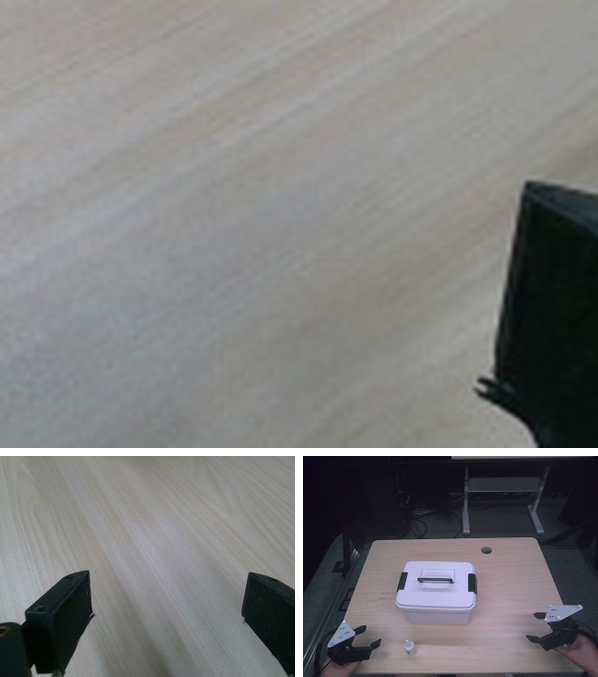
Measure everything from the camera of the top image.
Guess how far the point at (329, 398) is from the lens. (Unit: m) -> 0.143 m
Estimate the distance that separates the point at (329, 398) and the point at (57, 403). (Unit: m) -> 0.040 m
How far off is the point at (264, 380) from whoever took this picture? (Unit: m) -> 0.142 m
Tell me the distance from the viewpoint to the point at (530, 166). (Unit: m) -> 0.175 m
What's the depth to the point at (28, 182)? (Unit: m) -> 0.153 m
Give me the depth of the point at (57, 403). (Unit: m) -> 0.134 m
